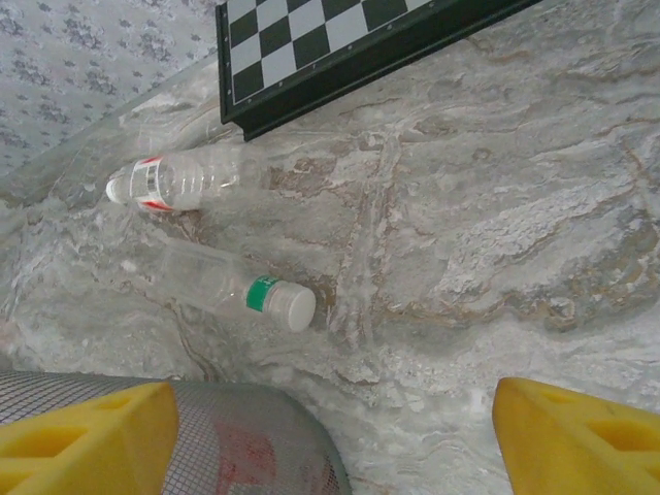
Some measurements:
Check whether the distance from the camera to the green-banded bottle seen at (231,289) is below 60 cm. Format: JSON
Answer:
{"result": true}
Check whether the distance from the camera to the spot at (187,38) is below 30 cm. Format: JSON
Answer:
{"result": false}
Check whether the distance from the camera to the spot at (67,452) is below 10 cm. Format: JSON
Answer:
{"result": true}
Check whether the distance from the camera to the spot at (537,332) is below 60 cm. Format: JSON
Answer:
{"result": true}
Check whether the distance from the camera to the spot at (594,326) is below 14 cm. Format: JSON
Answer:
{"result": false}
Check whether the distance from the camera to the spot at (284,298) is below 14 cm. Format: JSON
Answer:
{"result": false}
